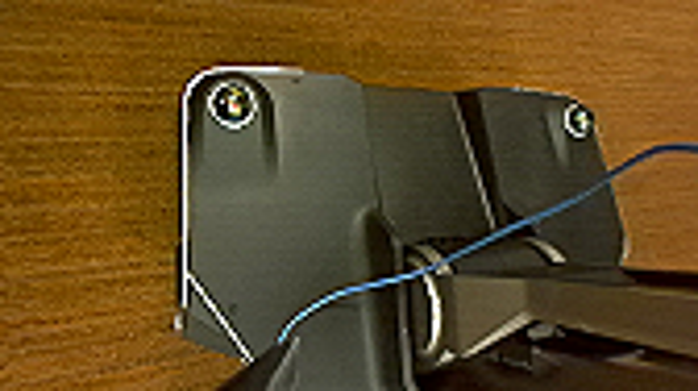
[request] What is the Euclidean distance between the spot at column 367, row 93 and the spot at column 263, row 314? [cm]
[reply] 34.8 centimeters
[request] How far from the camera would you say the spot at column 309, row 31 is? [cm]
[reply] 81.0 centimeters
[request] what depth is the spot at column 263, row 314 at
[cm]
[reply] 40.2 centimeters
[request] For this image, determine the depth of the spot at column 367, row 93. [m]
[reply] 0.570 meters
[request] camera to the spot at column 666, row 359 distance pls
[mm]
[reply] 252 millimeters
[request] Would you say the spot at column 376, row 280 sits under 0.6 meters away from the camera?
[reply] yes
